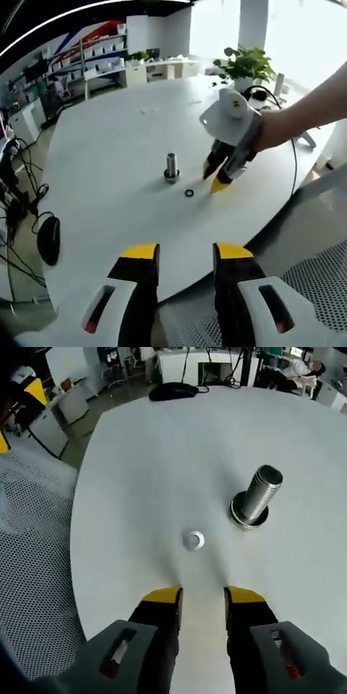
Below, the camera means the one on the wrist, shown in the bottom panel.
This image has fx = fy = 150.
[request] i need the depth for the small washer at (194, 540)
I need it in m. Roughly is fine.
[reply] Approx. 0.14 meters.
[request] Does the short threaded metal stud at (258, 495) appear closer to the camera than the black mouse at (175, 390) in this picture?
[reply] Yep.
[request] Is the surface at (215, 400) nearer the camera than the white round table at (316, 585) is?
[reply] Nope.
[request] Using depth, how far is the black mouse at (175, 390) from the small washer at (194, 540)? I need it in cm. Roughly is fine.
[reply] Approx. 32 centimeters.
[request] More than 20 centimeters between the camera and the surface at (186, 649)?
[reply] Nope.
